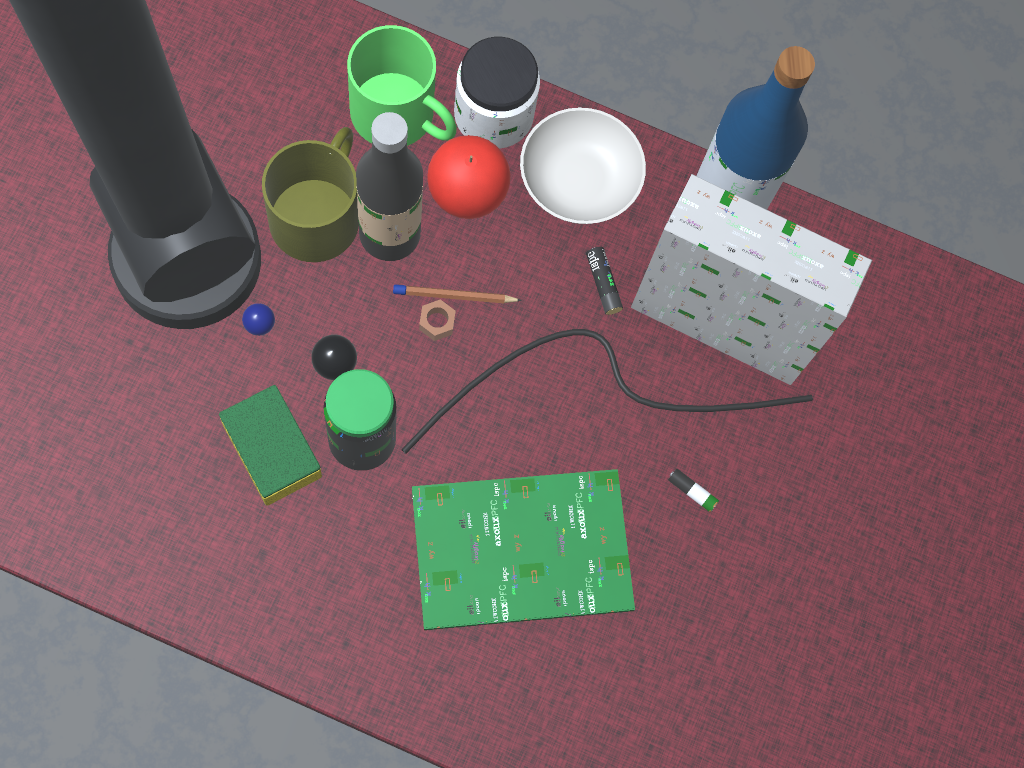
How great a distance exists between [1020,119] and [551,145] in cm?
130.1

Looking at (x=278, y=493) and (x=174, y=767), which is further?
(x=174, y=767)

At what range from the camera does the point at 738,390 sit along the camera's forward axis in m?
1.55

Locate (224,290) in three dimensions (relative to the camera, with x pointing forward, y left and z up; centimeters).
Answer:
(150.6, 26.9, 8.7)

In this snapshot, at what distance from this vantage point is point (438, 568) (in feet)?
4.83

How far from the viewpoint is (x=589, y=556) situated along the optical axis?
148.4 cm

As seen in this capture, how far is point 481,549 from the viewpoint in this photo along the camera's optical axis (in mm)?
1479

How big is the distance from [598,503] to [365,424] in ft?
0.82

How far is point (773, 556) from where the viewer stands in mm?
1506

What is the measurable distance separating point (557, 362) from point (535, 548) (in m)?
0.18

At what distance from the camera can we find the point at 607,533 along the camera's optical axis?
1.49m

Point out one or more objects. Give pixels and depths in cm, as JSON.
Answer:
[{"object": "jar", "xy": [360, 419], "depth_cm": 138.2}]

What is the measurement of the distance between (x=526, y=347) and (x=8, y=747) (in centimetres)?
112.1

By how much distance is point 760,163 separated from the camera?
1.42 meters

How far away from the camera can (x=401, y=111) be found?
59.98 inches

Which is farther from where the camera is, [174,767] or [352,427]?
[174,767]

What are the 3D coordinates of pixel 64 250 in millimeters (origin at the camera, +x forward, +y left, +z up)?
(1543, 429, 128)

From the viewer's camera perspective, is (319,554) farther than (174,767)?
No
